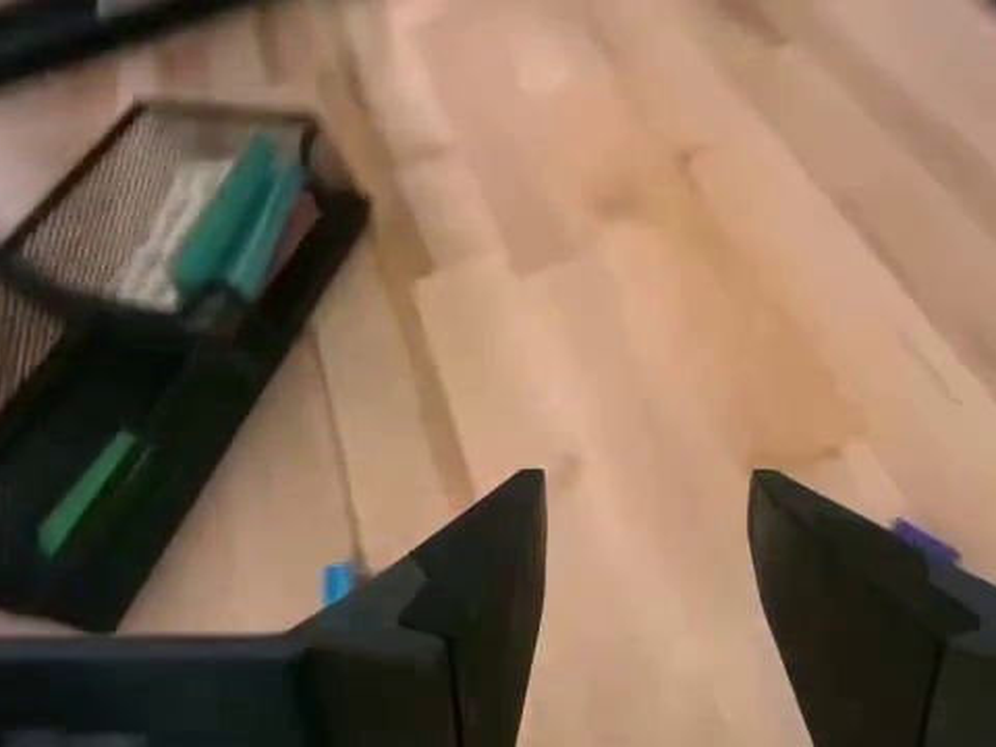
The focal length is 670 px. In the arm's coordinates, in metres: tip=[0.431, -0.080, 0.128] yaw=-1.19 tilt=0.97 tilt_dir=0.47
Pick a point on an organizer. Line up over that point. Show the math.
Organizer: at (104, 355)
Spot straight below the gripper: (675, 664)
Error right in the image ≈ -0.221 m
Error up in the image ≈ 0.119 m
Image right, in the arm's axes = (cos(yaw), sin(yaw)) = (cos(-1.19), sin(-1.19)) = (0.372, -0.928)
Image up, in the arm's axes = (-sin(yaw), cos(yaw)) = (0.928, 0.372)
Move = error right · image right + error up · image up = -0.221 · (0.372, -0.928) + 0.119 · (0.928, 0.372) = (0.028, 0.249) m
Goal = tip + move = (0.431, -0.080) + (0.028, 0.249) = (0.459, 0.169) m
Distance to move = √(0.028² + 0.249²) = 0.251 m
Lined up before moving (within 0.02 m)? 0.251 ≥ 0.02, so no
